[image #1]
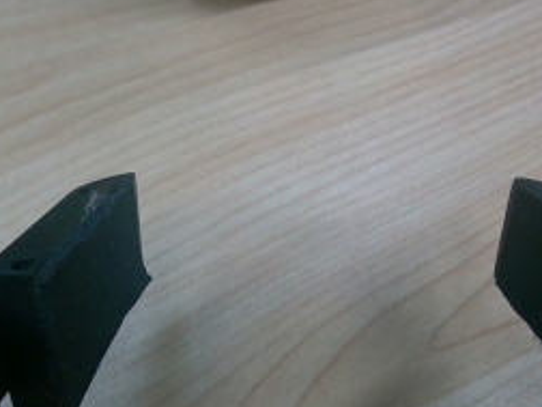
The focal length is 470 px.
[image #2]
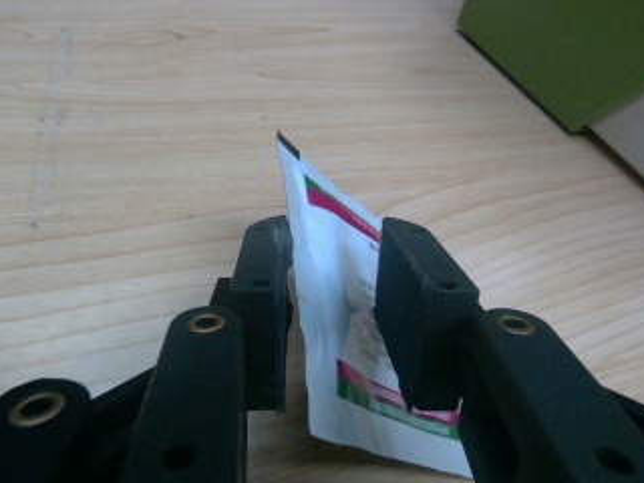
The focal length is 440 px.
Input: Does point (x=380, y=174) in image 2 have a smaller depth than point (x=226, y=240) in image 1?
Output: no
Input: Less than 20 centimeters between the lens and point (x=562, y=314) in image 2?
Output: yes
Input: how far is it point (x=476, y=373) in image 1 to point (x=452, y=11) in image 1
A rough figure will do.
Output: about 15 centimeters
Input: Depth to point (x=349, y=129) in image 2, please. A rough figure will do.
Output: about 21 centimeters
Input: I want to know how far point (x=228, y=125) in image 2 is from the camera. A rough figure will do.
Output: about 20 centimeters
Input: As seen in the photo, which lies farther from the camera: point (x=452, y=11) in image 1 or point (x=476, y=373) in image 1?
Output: point (x=452, y=11) in image 1
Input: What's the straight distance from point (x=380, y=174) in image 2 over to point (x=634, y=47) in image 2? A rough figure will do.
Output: about 12 centimeters
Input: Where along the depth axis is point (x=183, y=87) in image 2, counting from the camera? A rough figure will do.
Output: about 21 centimeters
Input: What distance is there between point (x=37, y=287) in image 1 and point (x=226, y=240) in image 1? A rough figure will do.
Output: about 6 centimeters
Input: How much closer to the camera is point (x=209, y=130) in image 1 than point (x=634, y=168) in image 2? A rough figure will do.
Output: 6 centimeters
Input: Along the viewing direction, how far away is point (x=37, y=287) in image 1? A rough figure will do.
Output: about 7 centimeters
